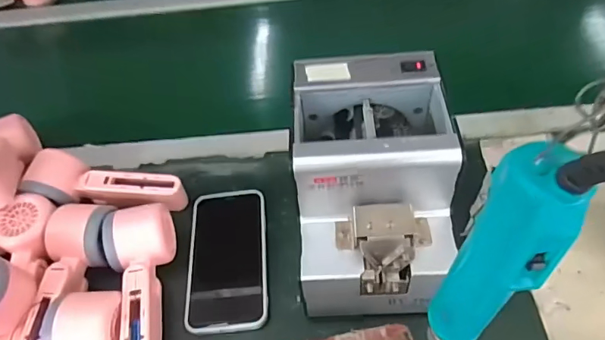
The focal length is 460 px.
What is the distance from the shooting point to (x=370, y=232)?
34.1 centimetres

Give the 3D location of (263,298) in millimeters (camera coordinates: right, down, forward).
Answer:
(-35, 116, 418)

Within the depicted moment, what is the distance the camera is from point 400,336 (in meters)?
0.352

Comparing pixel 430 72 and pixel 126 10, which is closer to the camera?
pixel 430 72

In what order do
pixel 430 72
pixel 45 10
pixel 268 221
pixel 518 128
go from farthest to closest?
pixel 45 10 → pixel 518 128 → pixel 268 221 → pixel 430 72

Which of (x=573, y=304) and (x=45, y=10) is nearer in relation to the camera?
(x=573, y=304)

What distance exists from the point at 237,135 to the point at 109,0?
18.36 inches

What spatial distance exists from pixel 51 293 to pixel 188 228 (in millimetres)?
133

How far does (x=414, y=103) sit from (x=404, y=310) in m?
0.174

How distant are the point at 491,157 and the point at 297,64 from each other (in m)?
0.257

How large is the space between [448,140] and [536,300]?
0.180 meters

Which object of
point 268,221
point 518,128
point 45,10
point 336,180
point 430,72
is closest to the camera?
point 336,180

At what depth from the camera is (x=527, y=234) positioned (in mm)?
190

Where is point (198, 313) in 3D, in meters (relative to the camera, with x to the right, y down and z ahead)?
(-0.094, 0.129, 0.415)

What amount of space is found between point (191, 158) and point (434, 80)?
11.45 inches

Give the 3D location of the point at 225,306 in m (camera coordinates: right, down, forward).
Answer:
(-0.070, 0.124, 0.417)

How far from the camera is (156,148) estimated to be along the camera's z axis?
1.808 feet

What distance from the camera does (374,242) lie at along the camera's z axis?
1.123ft

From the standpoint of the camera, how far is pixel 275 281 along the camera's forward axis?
42.9cm

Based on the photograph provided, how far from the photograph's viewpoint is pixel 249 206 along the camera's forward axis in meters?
0.473

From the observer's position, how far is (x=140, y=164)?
534mm

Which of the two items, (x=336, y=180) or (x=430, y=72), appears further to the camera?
(x=430, y=72)

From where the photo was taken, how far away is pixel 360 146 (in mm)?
337
